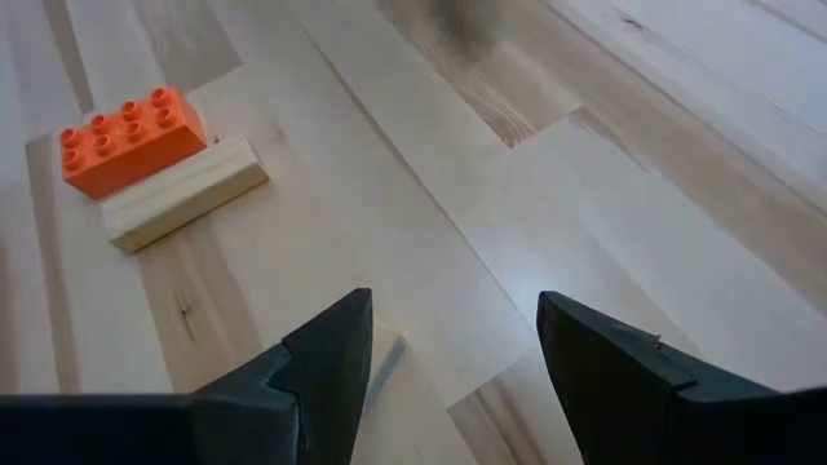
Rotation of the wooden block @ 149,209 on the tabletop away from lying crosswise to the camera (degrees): 28
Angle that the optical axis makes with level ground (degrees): 62
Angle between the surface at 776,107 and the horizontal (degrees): 0
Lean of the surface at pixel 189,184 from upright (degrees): 88
